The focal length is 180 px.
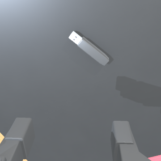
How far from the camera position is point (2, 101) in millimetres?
251

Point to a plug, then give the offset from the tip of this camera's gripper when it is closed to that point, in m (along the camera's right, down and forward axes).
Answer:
[89, 48], offset (0.015, -0.067, 0.074)

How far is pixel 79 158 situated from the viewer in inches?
11.90

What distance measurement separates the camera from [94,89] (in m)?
0.228

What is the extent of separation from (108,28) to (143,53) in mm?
51

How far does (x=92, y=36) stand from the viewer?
19.4 cm

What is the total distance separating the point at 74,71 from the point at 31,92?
0.226ft

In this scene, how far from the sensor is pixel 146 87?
0.724ft

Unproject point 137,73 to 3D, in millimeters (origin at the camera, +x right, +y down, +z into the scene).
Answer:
(69, -8, 212)

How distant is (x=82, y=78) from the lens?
0.221 m

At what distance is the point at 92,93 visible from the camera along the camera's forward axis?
0.761 feet

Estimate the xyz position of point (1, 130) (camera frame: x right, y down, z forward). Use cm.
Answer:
(-12.4, 7.9, 28.2)

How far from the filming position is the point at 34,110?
10.03 inches

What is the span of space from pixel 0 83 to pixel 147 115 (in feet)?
0.665
